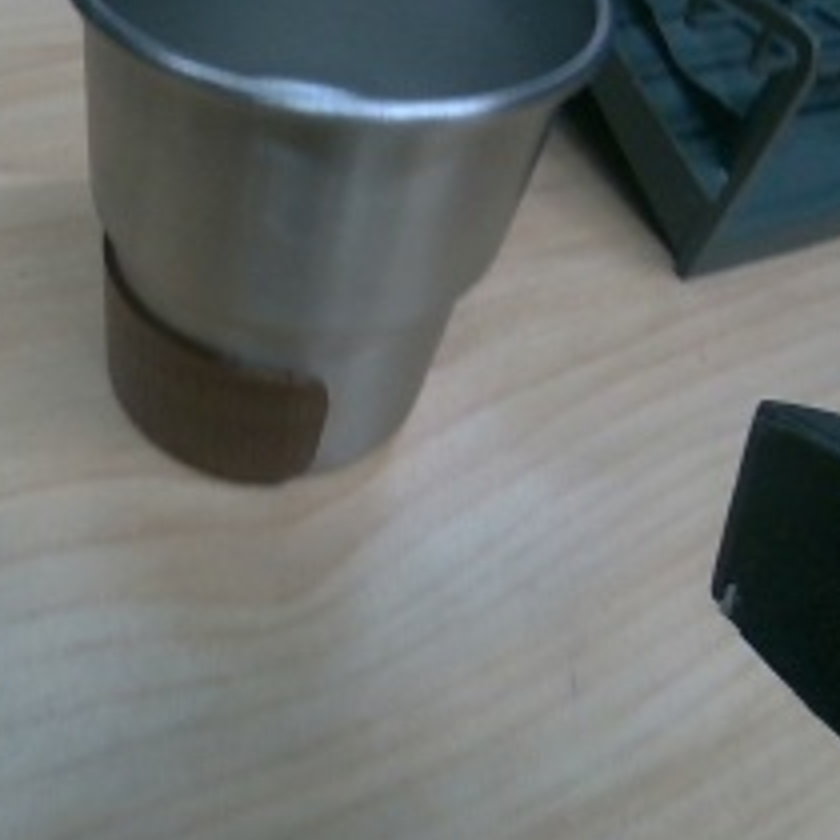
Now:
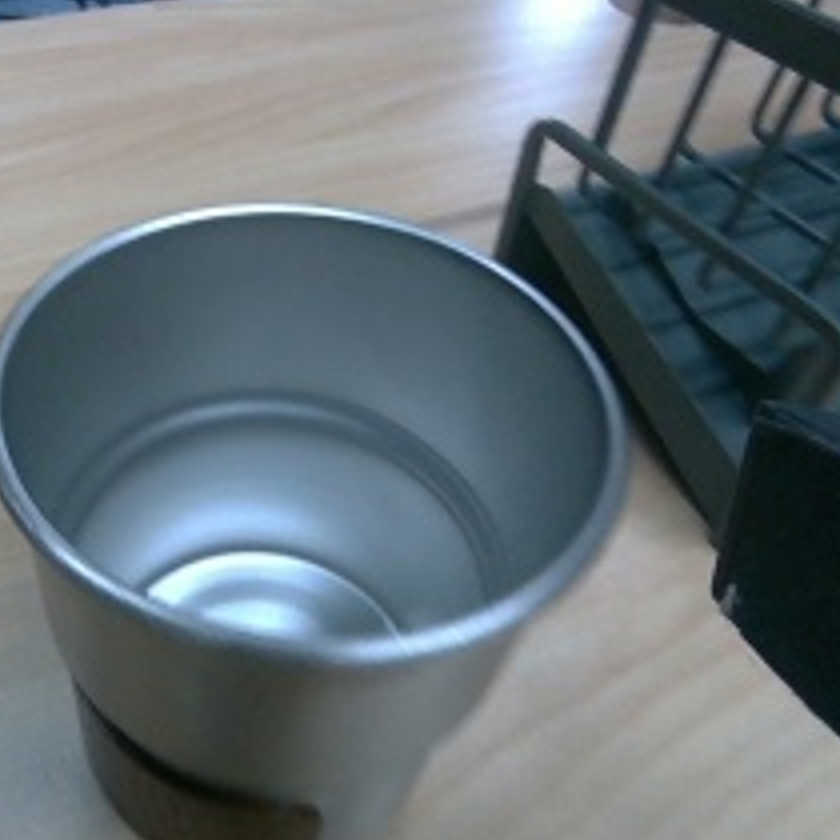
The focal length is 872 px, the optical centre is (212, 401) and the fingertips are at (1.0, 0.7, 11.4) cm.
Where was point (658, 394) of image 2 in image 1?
[641, 140]
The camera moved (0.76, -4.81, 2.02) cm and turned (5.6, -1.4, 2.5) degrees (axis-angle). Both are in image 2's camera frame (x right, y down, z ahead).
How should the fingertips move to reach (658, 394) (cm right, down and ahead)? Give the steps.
Same point in image 1: (641, 140)
Lens distortion: small
Without the rotation = (641, 140) rotated by (-5.6, 1.4, -2.5) degrees = (647, 209)
Shift in y = 209 − 394 = -185 px
Pixels from centre = 209 − 401 = -192 px
Depth = (focal length × move down − pixels from centre × move ahead) ÷ shift = (872 × (-4.81) − (-192) × 2.02) ÷ (-185) = (-4194.32 − (-387.84)) ÷ (-185) = -3806.48 ÷ (-185) = 20.6 cm
Right of the camera = (x − centre x) × depth ÷ focal length = (658 − 212) × 20.6 ÷ 872 = 10.5 cm
Down from the camera = (y − centre y) × depth ÷ focal length = (394 − 401) × 20.6 ÷ 872 = -0.2 cm
From the fingertips = (right, down, depth) − fingertips = (10.5, -0.2, 20.6) − (1.0, 0.7, 11.4) = (9.5, -0.9, 9.2) cm
Between the fingers? no
